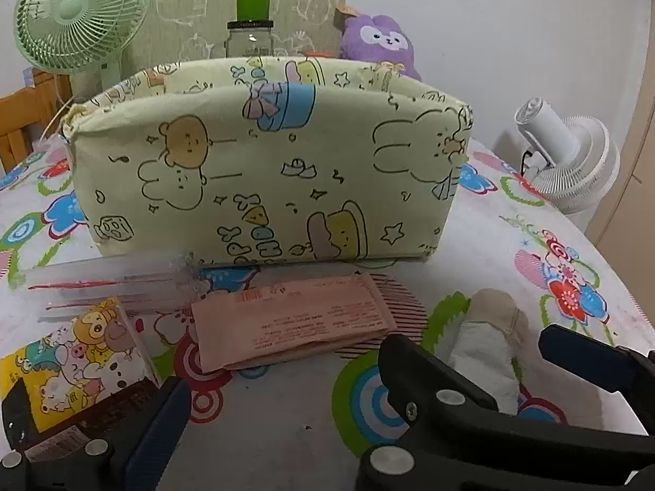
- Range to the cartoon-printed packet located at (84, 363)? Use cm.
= 10.7
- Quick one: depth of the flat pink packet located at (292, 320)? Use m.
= 0.146
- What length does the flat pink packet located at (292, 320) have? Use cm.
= 9.1
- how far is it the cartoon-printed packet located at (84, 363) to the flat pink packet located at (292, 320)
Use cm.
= 9.1
